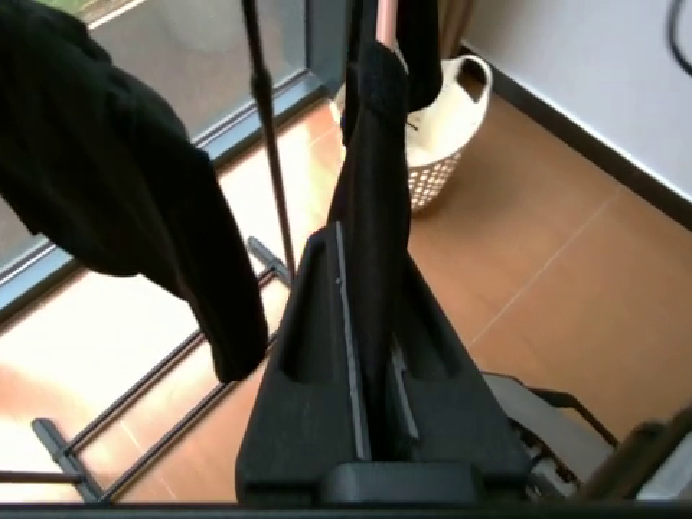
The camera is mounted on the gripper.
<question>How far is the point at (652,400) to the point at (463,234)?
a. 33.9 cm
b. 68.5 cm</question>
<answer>b</answer>
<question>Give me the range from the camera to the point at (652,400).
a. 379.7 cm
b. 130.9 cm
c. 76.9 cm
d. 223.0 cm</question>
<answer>b</answer>
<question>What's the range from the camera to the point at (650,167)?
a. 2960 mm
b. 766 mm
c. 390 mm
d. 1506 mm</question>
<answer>d</answer>
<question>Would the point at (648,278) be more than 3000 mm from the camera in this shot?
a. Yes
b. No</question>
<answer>b</answer>
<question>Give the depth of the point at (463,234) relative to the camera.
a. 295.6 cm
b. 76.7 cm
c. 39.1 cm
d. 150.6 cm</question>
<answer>d</answer>
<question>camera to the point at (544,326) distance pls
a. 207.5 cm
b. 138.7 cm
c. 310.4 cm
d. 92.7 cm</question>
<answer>b</answer>
